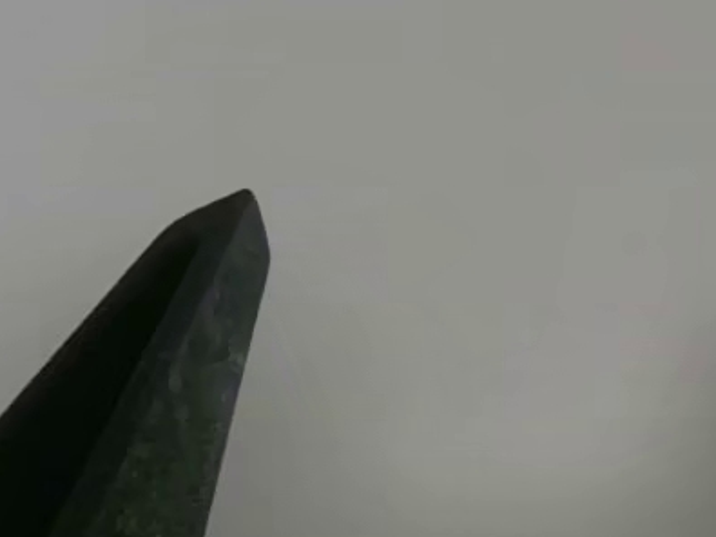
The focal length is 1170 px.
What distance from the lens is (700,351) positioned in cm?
20.2

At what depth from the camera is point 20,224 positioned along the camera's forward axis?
0.257m

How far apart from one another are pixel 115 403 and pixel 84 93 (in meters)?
0.182

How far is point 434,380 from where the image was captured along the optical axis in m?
0.215

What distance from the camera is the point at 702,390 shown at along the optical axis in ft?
0.652

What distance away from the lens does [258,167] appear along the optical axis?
24.7 cm

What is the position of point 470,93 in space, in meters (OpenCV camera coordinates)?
(0.024, -0.036, 0.242)

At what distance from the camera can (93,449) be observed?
0.300 feet

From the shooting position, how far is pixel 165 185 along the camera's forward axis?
251mm

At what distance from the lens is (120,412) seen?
94mm

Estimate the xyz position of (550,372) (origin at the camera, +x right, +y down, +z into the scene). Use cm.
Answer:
(3.5, 1.9, 20.9)

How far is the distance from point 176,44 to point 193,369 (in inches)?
6.90

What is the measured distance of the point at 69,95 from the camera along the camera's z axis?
27.0 cm

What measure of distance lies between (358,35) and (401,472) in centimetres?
9.8

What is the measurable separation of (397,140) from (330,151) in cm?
1.4

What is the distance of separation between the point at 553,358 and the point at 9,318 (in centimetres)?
10.7

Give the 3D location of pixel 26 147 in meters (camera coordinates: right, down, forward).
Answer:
(-0.067, -0.025, 0.266)
